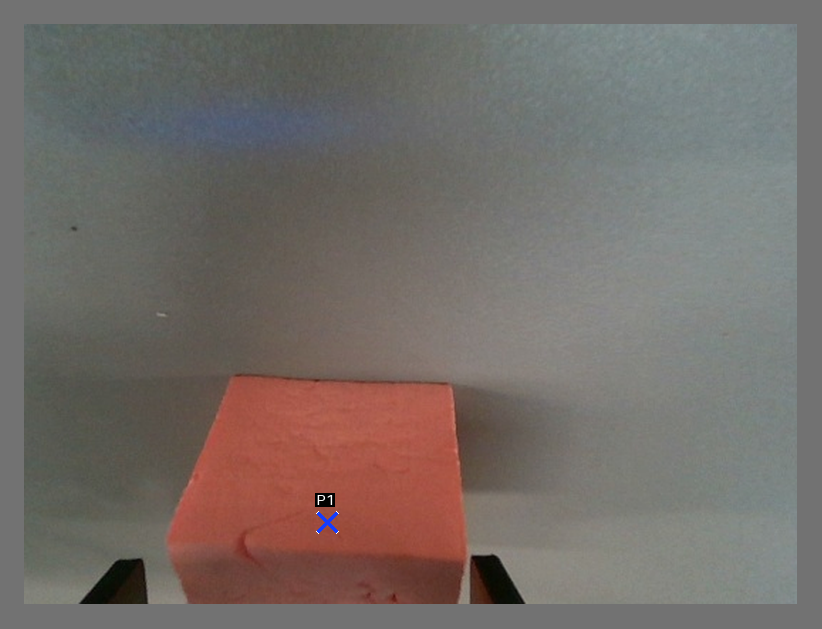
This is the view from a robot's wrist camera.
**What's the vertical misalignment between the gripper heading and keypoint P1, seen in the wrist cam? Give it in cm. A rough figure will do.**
3 cm up.

